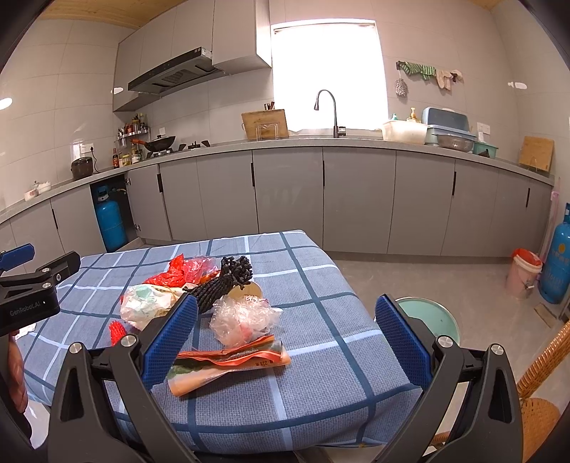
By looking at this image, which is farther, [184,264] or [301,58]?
[301,58]

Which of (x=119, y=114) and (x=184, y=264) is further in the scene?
(x=119, y=114)

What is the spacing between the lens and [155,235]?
5.639ft

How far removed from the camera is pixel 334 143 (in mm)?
1114

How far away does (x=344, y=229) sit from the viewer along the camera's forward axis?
4.303ft

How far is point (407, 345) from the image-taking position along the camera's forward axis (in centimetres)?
7.2

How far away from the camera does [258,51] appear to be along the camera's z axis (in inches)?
45.76

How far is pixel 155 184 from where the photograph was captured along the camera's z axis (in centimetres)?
150.0

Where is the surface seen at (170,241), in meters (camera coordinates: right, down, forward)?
(-0.990, 0.064, 1.702)

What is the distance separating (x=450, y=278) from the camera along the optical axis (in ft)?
3.574

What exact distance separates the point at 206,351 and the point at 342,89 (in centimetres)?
184.1

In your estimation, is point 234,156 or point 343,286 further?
point 234,156

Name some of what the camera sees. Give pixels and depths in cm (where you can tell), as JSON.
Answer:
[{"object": "orange snack wrapper", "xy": [228, 365], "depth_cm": 20.9}, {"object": "blue gas cylinder", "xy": [558, 262]}, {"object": "pink bucket", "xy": [524, 272]}, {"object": "clear bag", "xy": [242, 317]}, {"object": "mint green bin", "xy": [429, 319], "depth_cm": 43.8}, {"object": "wicker chair", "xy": [545, 370]}]

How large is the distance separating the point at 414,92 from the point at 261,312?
1.917 metres

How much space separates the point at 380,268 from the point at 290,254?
3.225 ft

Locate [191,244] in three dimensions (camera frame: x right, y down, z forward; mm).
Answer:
(-271, 31, 595)

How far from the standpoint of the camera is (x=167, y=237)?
168.4 cm

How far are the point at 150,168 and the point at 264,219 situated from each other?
1.035 meters
